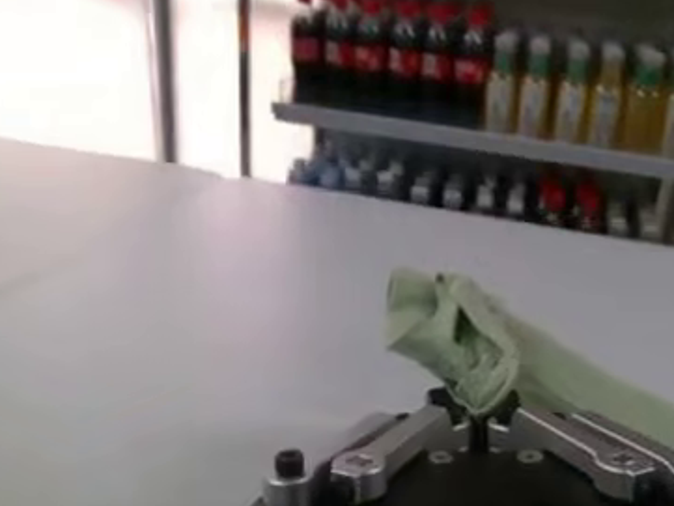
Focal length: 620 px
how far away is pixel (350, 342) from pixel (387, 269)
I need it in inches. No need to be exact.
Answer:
4
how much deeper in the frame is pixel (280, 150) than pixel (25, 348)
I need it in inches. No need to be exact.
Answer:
64
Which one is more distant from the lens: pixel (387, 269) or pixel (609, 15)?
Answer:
pixel (609, 15)
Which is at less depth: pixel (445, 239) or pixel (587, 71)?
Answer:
pixel (445, 239)
